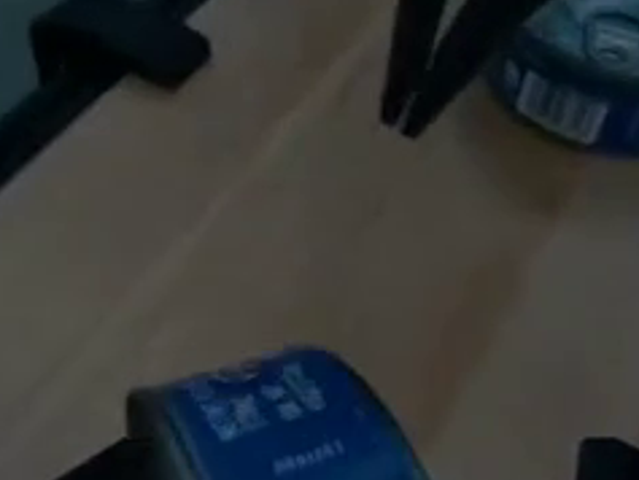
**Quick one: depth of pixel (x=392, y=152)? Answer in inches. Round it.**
12 inches, roughly.

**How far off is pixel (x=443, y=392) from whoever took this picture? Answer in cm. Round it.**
23 centimeters or so.

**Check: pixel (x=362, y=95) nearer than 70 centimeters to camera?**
Yes

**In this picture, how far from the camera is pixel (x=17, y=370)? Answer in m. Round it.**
The depth is 0.23 meters.

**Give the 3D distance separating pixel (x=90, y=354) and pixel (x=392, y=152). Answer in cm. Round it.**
Just about 12 centimeters.

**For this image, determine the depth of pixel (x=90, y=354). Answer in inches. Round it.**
Estimated at 9 inches.

